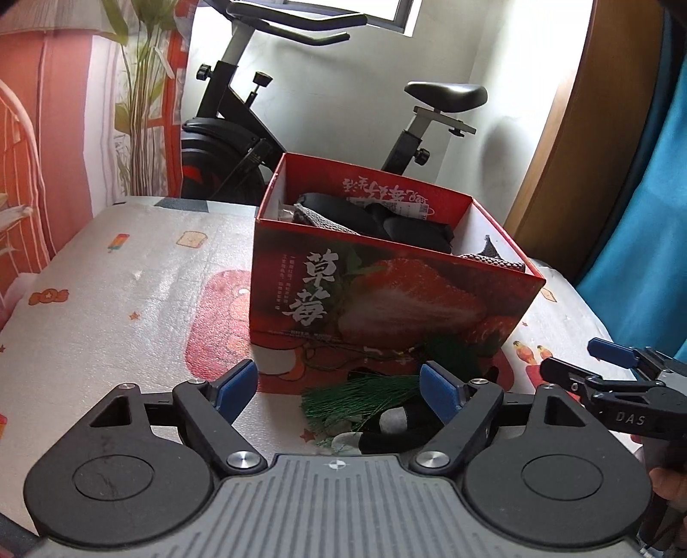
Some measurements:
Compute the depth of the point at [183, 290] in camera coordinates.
The range from the camera to the point at [183, 290] is 34.9 cm.
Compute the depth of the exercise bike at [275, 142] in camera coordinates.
The range from the camera to the exercise bike at [275, 142] is 85.6 cm.
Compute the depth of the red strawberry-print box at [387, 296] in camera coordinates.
The range from the camera to the red strawberry-print box at [387, 296] is 30.2 cm.
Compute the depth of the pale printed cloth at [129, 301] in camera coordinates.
The range from the camera to the pale printed cloth at [129, 301] is 31.2 cm.
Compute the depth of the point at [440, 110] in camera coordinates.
The range from the camera to the point at [440, 110] is 79.9 cm.
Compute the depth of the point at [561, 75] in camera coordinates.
The range from the camera to the point at [561, 75] is 50.2 cm.
